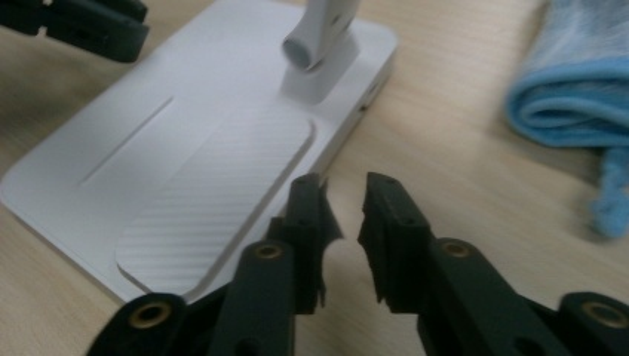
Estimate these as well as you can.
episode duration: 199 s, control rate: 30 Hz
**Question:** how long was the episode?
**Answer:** 199 s

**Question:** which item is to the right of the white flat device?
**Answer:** a folded blue cloth

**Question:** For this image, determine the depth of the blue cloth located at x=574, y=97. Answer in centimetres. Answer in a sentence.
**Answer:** From where the picture was taken, the blue cloth located at x=574, y=97 is about 12.4 centimetres away.

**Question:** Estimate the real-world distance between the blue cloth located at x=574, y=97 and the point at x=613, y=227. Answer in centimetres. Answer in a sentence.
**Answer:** Going straight from the blue cloth located at x=574, y=97 to the point at x=613, y=227 covers 5.1 centimetres.

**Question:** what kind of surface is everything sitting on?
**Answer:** It's a light wood-grain surface.

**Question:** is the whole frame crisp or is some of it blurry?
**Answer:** some of it is blurry

